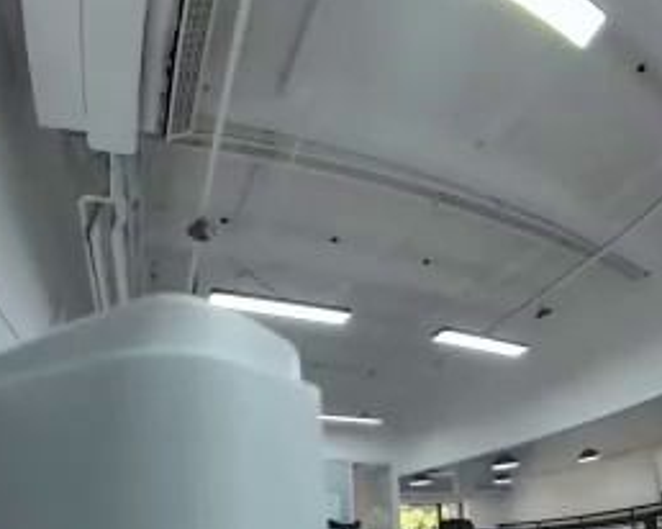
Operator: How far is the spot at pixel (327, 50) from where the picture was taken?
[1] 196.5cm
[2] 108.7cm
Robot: 1
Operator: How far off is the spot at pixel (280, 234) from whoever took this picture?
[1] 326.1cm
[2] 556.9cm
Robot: 1
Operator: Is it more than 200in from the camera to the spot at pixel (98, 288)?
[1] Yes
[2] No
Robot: 2
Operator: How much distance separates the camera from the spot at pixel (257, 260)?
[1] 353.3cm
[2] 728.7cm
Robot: 1
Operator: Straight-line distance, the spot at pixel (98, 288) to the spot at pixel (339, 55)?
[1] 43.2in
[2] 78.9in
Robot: 2
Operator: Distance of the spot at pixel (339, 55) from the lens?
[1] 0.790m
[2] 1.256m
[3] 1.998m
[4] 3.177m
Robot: 3
